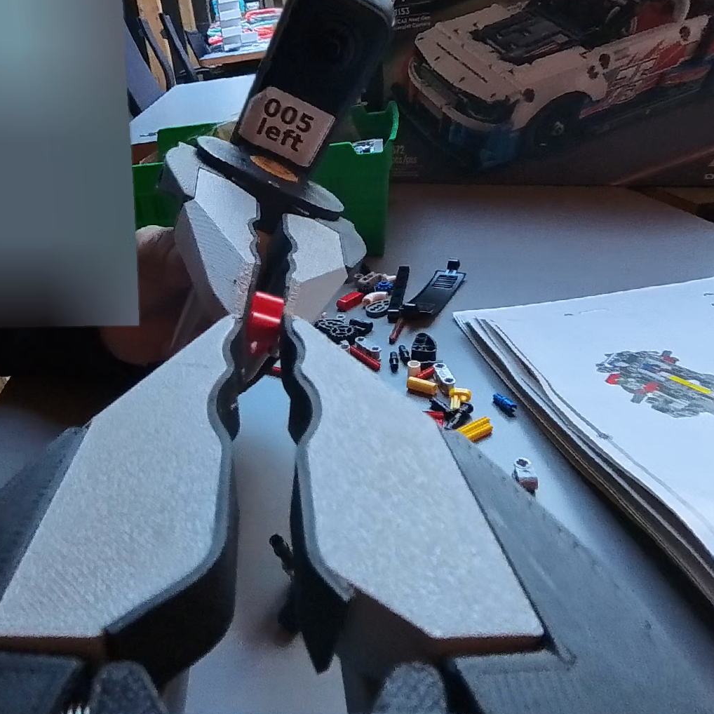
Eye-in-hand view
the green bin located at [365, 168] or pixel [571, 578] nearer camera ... pixel [571, 578]
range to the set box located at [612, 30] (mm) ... 590
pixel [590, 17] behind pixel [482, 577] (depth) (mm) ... 518
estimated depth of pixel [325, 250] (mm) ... 214
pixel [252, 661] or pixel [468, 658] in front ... pixel [468, 658]
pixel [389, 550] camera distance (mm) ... 75
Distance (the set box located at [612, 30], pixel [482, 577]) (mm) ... 652
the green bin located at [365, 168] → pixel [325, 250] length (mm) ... 288
